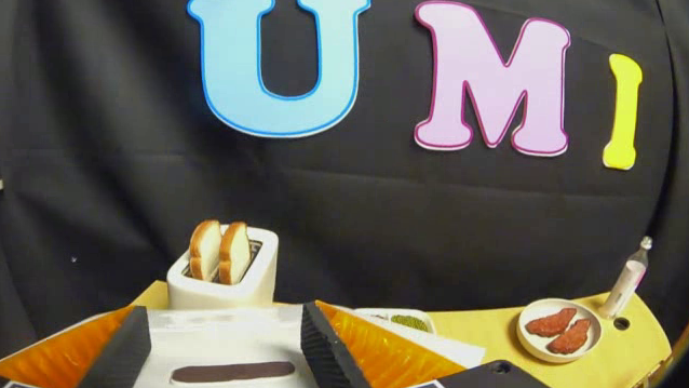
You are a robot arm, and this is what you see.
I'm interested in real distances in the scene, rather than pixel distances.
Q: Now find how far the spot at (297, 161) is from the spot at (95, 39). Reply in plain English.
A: My estimate is 18.9 inches.
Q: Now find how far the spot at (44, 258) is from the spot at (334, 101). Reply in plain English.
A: My estimate is 30.3 inches.
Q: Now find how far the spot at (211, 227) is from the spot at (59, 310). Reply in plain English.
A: My estimate is 24.8 inches.
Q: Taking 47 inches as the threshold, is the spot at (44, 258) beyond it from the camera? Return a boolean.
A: false
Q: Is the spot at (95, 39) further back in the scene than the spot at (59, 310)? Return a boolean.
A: false
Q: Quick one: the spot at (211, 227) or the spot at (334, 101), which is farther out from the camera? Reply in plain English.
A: That's the spot at (334, 101).
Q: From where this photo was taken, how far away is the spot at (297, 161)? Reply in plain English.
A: Depth: 23.3 inches.
